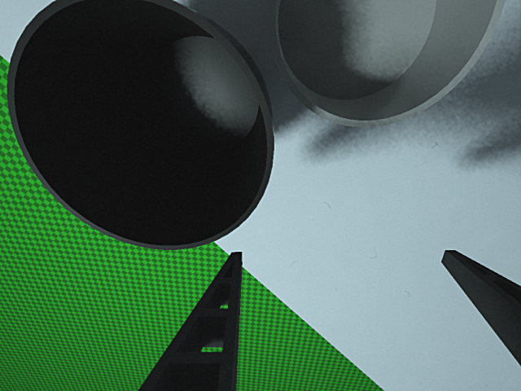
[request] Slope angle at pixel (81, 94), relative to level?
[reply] 86 degrees
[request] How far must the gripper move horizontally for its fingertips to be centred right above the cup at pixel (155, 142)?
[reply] 9 centimeters
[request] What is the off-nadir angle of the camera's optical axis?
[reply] 29 degrees
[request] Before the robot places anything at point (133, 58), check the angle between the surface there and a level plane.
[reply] 81 degrees
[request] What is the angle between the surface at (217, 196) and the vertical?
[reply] 5 degrees
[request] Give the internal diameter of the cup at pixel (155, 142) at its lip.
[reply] 8 centimeters
